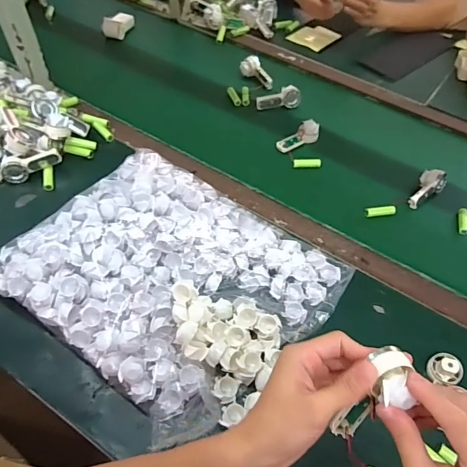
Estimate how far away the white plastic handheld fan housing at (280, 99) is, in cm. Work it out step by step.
Endpoints: (255, 99), (301, 97)
True size ≈ 9.6 cm
Apparent size = √((301 - 255)² + (99 - 97)²) = 46 px
Focal length ≈ 400 px
Distance from the camera = focal length · true size / apparent size = 400 · 9.6 / 46 = 83.5 cm
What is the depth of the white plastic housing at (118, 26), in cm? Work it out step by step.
Endpoints: (100, 26), (134, 26)
True size ≈ 8.3 cm
Apparent size = 134 - 100 = 34 px
Distance from the camera = focal length · true size / apparent size = 400 · 8.3 / 34 = 97.6 cm
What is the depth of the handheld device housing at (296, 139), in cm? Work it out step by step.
Endpoints: (280, 153), (318, 123)
True size ≈ 9.1 cm
Apparent size = √((318 - 280)² + (153 - 123)²) = 48 px
Distance from the camera = focal length · true size / apparent size = 400 · 9.1 / 48 = 75.8 cm
